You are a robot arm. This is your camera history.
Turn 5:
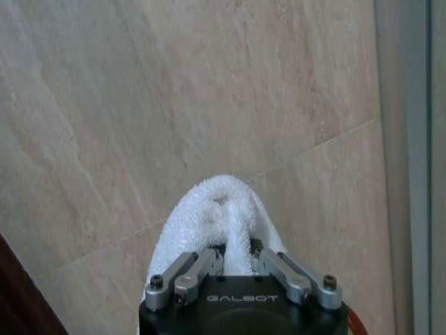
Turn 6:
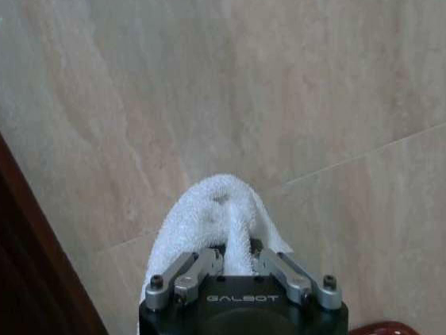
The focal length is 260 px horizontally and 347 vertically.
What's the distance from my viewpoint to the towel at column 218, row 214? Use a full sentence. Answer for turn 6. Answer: Measured from the camera, the towel at column 218, row 214 is 175 mm away.
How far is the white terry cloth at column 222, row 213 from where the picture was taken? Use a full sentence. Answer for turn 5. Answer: The estimated depth of the white terry cloth at column 222, row 213 from the camera is 176 mm.
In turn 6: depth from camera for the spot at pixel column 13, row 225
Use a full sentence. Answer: By my estimate, the spot at pixel column 13, row 225 is 293 mm from the camera.
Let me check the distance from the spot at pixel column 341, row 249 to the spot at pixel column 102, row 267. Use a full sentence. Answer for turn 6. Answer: The 3D distance between the spot at pixel column 341, row 249 and the spot at pixel column 102, row 267 comes to 315 mm.
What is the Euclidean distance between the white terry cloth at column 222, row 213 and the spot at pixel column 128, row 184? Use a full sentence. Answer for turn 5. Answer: The white terry cloth at column 222, row 213 and the spot at pixel column 128, row 184 sit about 231 mm from each other.
